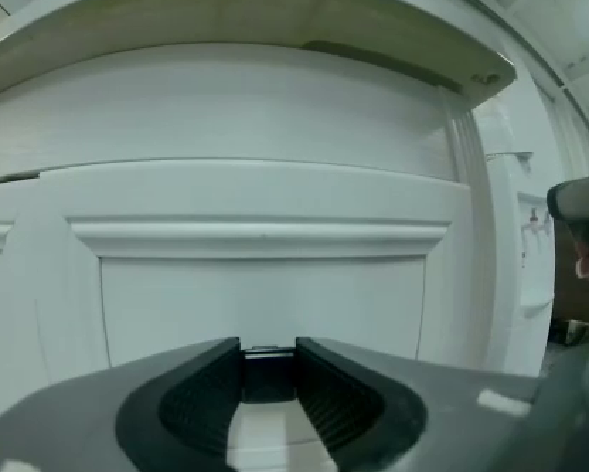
(1) Depth reading at the spot at pixel column 384, row 258?
Solution: approx. 13.8 cm
(2) Which has the lower depth value, the spot at pixel column 450, row 136 or the spot at pixel column 343, row 114?
Solution: the spot at pixel column 343, row 114
(3) Depth ordering question: the spot at pixel column 290, row 51 in front of the spot at pixel column 411, row 72 relative to the camera? (yes/no)
Solution: yes
(4) Depth to the spot at pixel column 327, row 142, please.
Solution: approx. 12.8 cm
(5) The spot at pixel column 319, row 325: less than 8 cm from camera? (yes/no)
Solution: no
(6) Quick check: how far is the spot at pixel column 290, row 51 from the spot at pixel column 384, row 258?
Solution: approx. 15.7 cm
(7) Please determine how far apart the spot at pixel column 450, row 136 and the spot at pixel column 327, row 142 are.
Solution: approx. 12.0 cm
